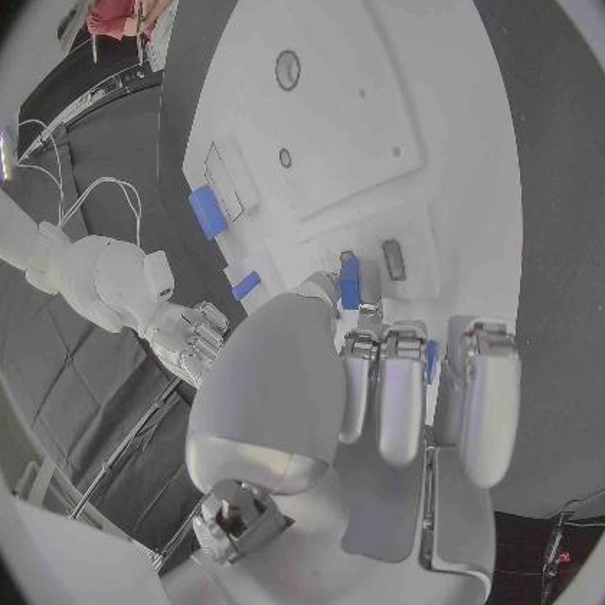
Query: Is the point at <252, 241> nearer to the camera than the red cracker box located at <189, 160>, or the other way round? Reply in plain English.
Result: I can't tell, because I don't see any red cracker box.
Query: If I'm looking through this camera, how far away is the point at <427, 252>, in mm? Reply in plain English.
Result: The point at <427, 252> has a depth from the camera of 104 mm.
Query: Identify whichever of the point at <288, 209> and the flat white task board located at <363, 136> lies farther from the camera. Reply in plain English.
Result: Of the point at <288, 209> and the flat white task board located at <363, 136>, the more remote from the camera is the point at <288, 209>.
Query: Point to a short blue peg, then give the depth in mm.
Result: <248, 285>, 255 mm
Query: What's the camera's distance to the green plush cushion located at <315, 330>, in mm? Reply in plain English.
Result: I can't find the green plush cushion in this picture.
